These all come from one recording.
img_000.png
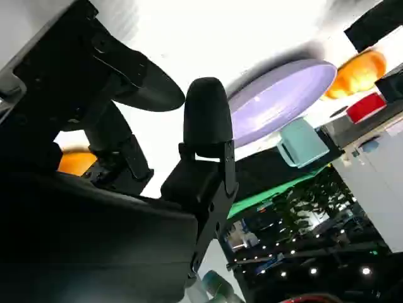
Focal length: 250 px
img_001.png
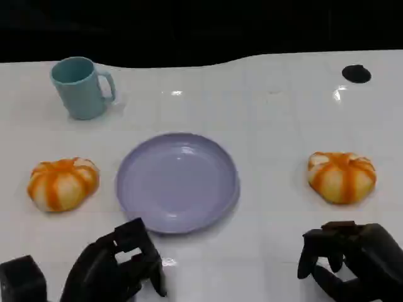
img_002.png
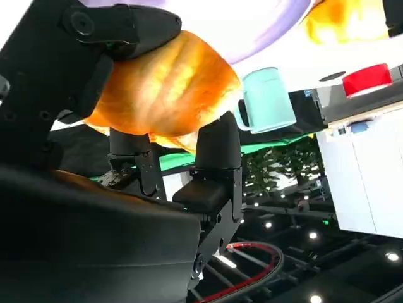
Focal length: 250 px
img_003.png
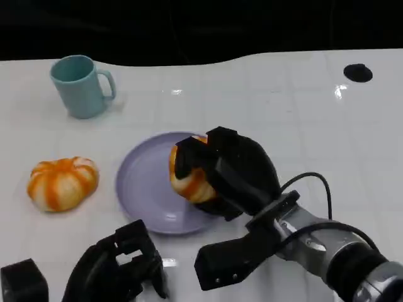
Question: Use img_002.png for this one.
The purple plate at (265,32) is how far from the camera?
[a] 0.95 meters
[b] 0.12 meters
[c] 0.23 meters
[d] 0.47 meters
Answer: c

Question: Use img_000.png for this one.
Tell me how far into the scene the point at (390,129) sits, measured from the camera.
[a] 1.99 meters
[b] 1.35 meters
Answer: a

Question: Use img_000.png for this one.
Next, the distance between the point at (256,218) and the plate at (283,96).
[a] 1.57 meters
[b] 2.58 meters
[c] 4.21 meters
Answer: c

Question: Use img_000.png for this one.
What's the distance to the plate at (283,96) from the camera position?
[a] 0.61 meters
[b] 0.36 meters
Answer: b

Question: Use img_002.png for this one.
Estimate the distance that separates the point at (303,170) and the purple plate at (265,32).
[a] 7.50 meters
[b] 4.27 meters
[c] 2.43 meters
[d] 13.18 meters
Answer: b

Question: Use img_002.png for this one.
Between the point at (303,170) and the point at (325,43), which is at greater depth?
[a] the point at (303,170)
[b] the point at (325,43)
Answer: a

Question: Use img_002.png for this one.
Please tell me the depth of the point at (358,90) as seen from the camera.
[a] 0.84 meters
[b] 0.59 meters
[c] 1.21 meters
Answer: b

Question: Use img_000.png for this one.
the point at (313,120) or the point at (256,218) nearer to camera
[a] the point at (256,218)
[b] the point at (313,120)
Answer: b

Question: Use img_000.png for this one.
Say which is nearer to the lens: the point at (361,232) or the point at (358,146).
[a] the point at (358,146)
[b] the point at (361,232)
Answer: a

